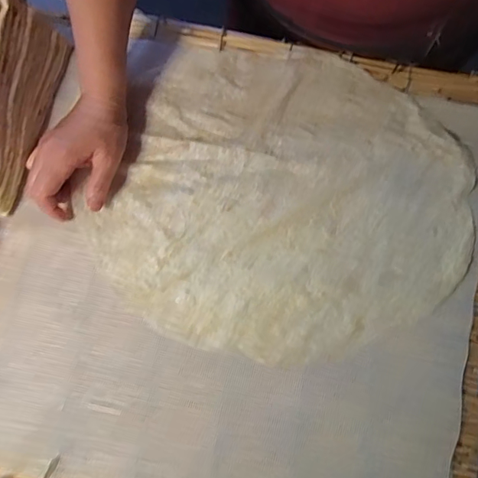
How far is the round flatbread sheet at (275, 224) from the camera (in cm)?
47.7
